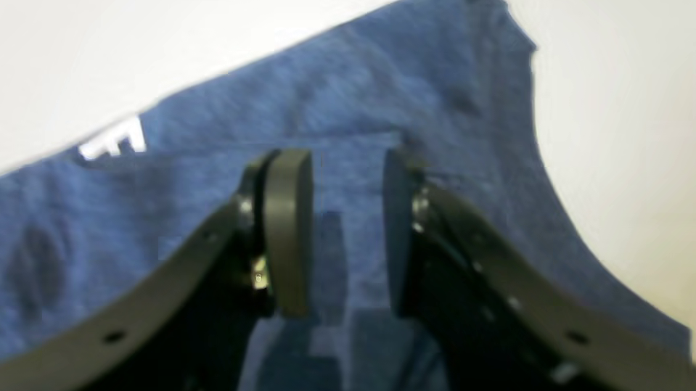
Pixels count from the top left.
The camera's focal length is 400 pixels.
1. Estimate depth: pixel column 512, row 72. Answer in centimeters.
About 16.5 cm.
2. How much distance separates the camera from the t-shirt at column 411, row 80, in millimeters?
About 166 mm.
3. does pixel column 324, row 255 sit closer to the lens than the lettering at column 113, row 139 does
Yes.
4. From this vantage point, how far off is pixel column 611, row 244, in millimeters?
About 159 mm.
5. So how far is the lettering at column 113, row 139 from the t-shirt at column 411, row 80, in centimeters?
About 13.2 cm.
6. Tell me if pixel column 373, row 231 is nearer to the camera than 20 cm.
Yes.
